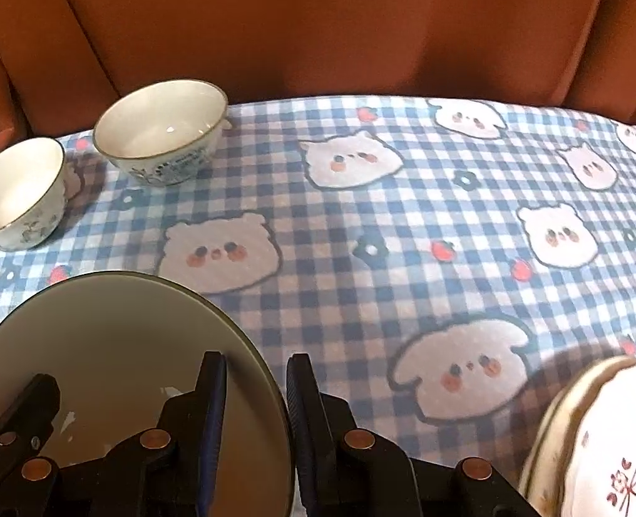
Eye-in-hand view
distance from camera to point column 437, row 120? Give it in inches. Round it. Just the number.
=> 17
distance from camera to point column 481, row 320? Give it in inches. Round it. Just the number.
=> 11
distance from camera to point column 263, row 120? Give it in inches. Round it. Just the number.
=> 16
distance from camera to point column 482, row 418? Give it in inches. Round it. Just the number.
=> 10
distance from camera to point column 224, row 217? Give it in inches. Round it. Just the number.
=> 13
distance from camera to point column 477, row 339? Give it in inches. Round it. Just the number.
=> 11
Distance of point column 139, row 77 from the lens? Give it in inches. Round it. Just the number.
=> 15
